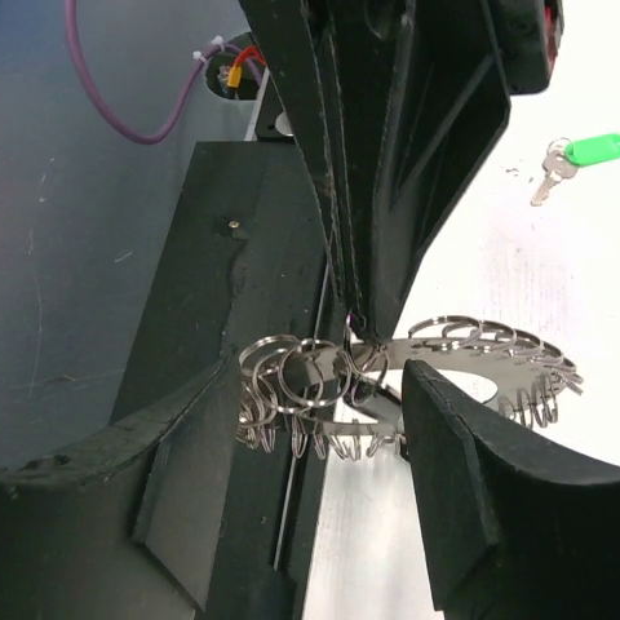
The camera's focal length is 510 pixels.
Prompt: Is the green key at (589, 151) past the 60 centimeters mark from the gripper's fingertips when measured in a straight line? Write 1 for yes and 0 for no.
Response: 0

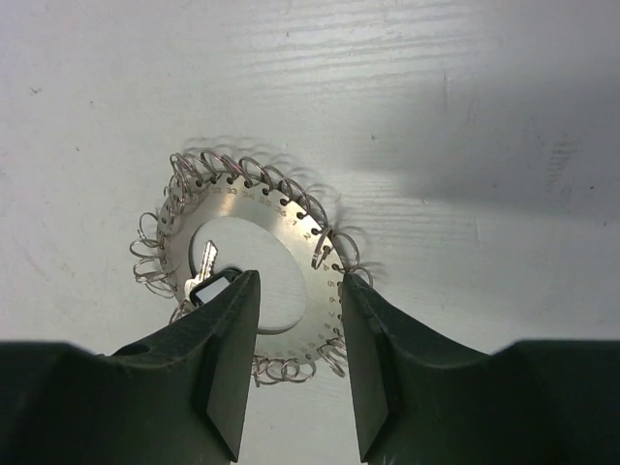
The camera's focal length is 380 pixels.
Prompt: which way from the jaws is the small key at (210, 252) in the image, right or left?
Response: left

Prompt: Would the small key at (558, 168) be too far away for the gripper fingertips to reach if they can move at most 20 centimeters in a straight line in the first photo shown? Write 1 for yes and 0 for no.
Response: 1

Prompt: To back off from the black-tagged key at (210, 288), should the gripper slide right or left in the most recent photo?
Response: right

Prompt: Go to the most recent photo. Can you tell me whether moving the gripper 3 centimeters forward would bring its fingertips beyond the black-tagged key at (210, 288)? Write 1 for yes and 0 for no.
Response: 0

